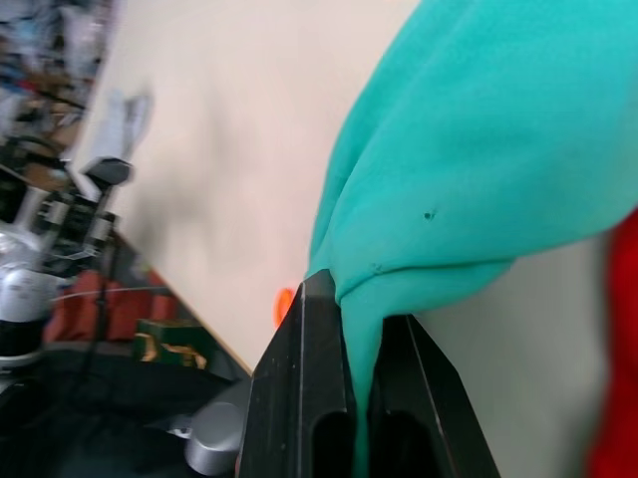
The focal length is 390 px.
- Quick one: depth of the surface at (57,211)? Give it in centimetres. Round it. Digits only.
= 33
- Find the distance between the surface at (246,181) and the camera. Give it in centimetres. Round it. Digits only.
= 35
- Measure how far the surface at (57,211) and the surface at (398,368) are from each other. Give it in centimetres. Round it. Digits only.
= 36
